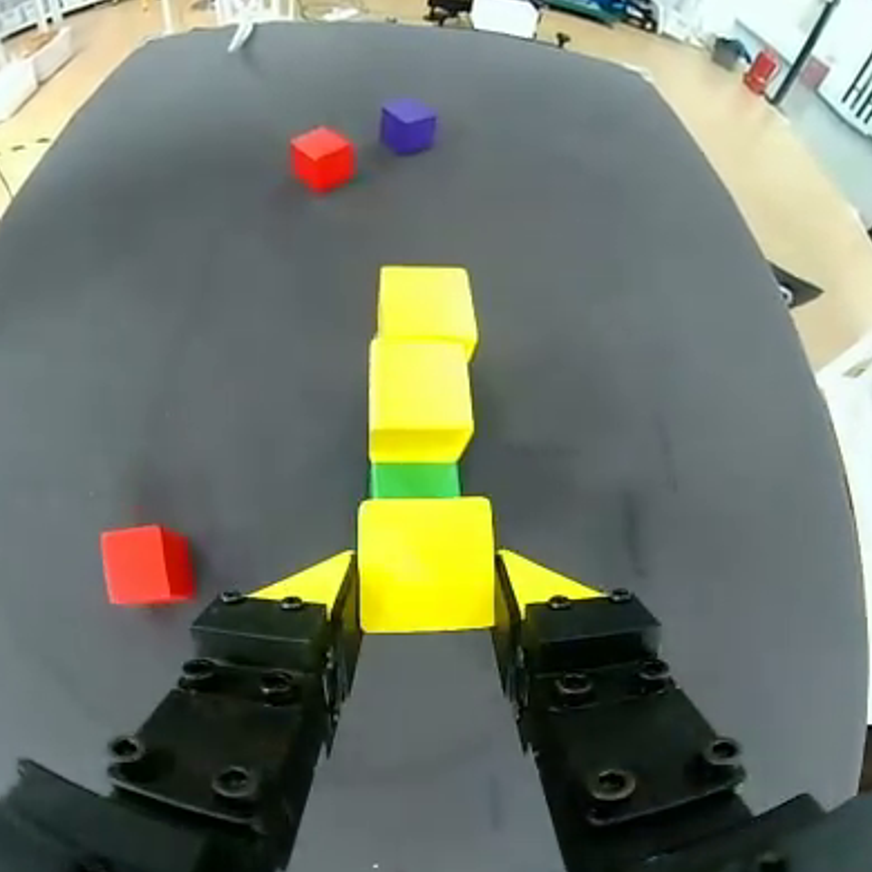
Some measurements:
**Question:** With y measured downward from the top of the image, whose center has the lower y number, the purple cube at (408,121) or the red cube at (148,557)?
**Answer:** the purple cube

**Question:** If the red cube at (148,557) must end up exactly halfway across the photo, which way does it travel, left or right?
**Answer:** right

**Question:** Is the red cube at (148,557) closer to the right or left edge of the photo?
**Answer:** left

